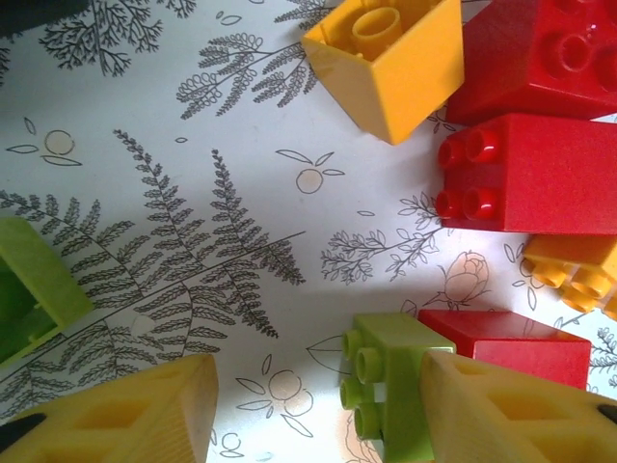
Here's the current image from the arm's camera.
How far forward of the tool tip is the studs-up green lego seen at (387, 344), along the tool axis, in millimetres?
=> 5 millimetres
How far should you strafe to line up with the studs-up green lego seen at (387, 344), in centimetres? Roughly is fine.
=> Right 2 centimetres
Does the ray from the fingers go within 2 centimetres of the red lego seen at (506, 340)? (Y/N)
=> N
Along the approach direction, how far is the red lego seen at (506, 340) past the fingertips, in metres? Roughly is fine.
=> 0.01 metres
